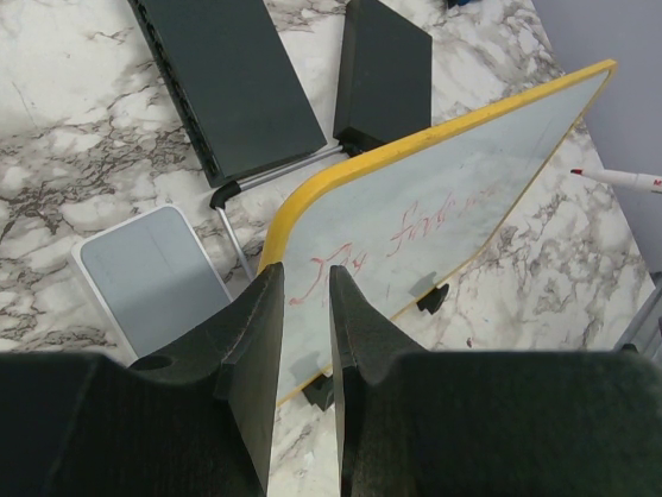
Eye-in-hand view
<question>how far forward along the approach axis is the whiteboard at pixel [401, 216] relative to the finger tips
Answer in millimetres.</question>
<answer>58 millimetres</answer>
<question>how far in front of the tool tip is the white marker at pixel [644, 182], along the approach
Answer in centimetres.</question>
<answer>10.3 centimetres</answer>
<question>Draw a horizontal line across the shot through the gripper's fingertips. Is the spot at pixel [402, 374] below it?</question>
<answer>yes</answer>
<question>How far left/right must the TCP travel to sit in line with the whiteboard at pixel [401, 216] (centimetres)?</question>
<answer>4.1 centimetres right</answer>
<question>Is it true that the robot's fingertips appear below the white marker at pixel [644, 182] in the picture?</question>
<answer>yes</answer>
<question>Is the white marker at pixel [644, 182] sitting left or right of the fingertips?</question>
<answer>right</answer>
